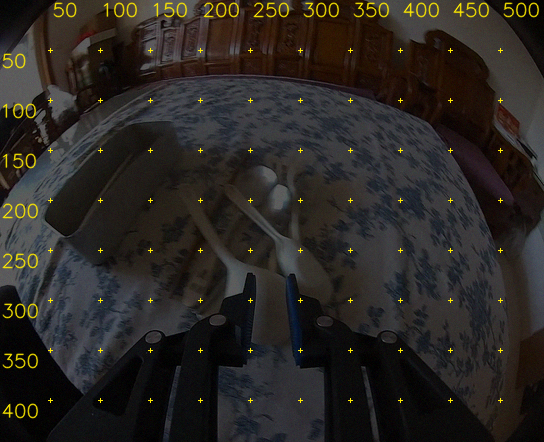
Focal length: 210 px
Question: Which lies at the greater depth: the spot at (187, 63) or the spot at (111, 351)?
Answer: The spot at (187, 63)

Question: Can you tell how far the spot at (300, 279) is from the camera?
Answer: 15.7 cm

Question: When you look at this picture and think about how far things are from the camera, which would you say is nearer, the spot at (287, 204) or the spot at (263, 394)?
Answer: The spot at (263, 394)

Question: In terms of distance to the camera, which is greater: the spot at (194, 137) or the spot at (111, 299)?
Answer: The spot at (194, 137)

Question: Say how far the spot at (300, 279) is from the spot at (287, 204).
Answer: 7.8 cm

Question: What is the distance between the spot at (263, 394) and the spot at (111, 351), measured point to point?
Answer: 13.6 cm

